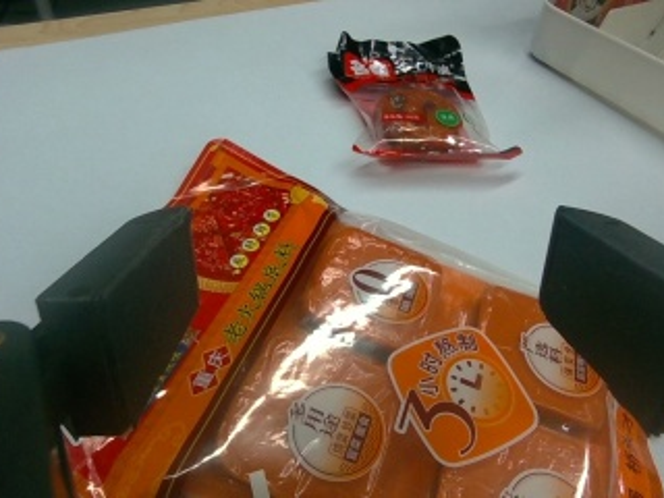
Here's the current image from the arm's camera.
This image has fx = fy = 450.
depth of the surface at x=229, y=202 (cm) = 24.6
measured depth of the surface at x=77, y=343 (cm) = 6.8
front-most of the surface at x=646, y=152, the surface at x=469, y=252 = surface at x=469, y=252
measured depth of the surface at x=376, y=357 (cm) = 18.3
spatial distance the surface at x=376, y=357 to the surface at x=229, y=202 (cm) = 11.9
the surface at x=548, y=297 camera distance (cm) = 9.5
